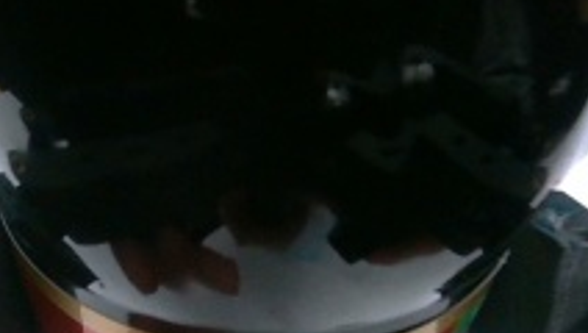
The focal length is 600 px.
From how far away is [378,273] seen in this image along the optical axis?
2.48 inches

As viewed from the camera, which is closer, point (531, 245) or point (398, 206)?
point (398, 206)

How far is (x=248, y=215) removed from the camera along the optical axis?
5.6 cm

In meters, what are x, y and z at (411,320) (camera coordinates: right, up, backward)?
(0.013, -0.018, -0.071)

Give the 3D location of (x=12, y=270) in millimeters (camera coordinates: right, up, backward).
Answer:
(-42, -16, -85)

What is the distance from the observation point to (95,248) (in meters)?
0.06

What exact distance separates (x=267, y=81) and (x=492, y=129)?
2.1 centimetres

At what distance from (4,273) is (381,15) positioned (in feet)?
0.21

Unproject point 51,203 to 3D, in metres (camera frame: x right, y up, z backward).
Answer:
(-0.025, -0.004, -0.059)

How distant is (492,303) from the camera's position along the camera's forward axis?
99 millimetres

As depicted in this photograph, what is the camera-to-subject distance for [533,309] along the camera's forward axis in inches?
3.56

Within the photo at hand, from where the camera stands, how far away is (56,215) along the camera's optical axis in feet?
0.20

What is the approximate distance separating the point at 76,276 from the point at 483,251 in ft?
0.15

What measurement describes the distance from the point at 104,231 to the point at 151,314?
0.01 metres

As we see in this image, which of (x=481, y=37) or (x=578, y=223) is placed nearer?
(x=481, y=37)

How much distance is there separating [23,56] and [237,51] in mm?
19

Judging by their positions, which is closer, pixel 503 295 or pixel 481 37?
pixel 481 37

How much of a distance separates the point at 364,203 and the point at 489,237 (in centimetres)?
1.7

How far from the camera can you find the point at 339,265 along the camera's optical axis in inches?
2.39

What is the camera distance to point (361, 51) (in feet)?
0.16

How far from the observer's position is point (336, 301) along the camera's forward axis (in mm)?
64
